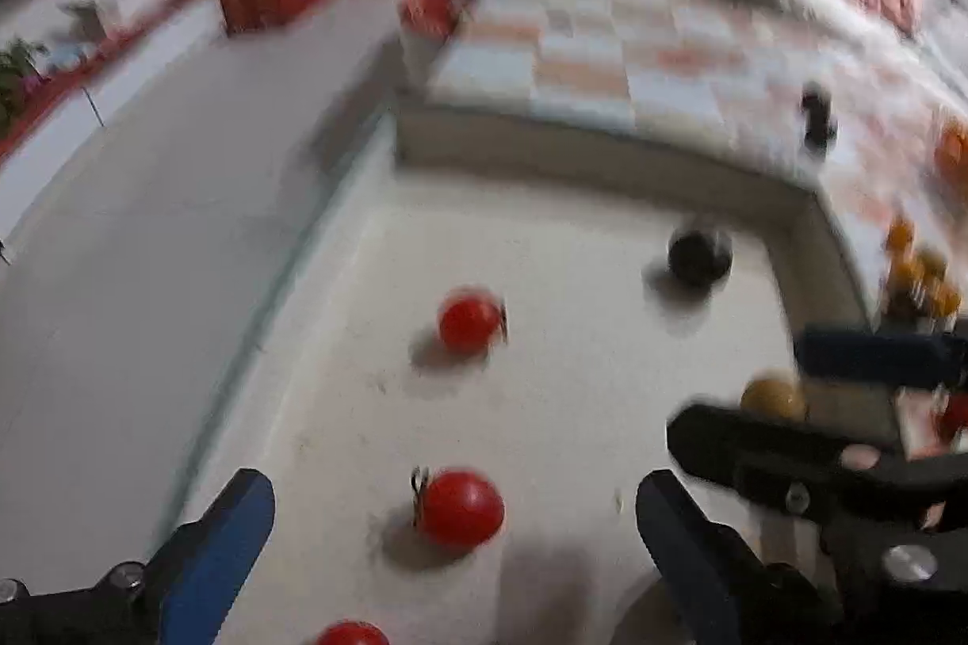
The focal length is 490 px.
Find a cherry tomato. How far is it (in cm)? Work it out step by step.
Location: (460, 510)
Edge pixels: (415, 508), (504, 508)
Span in the image = 504 − 415 = 89 px
True span ≈ 2.3 cm
Depth = focal length × true span / span in the image = 490 × 2.3 / 89 = 12.7 cm
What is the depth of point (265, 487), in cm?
10.8
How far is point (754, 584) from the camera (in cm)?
6.4
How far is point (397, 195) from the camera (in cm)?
21.7
